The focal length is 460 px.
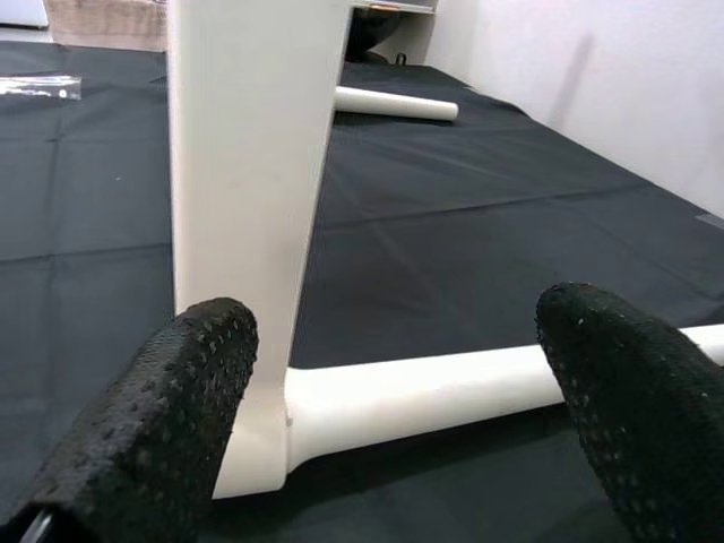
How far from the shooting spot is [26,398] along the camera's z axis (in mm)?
199

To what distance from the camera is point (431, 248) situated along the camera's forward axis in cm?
37.5

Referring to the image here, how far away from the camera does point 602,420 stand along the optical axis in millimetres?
78

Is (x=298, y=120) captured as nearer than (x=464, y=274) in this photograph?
Yes

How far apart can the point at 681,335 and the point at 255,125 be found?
4.23 inches

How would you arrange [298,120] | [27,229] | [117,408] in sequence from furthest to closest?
[27,229] → [298,120] → [117,408]

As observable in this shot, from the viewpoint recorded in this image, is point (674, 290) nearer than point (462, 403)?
No

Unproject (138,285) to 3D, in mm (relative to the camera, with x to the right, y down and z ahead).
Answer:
(-133, 9, 269)

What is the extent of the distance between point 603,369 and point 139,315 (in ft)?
0.780

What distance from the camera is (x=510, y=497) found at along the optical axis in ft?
0.654

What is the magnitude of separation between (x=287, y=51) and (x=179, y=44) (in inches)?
1.02

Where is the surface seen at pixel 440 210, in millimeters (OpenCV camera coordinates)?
(69, -56, 438)

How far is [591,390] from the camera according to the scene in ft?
0.267

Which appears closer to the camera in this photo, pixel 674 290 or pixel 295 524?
pixel 295 524

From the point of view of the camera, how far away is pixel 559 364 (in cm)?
9.2

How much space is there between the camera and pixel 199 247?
139 millimetres

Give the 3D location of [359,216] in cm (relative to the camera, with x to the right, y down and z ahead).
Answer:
(-0.7, -4.6, 39.8)

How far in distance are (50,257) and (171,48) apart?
224 mm

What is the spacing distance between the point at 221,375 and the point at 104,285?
224 mm

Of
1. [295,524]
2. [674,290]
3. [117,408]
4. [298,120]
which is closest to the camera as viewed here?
[117,408]

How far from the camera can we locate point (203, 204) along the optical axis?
132mm

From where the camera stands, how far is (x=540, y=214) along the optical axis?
0.472 metres

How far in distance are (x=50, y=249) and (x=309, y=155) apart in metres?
0.236
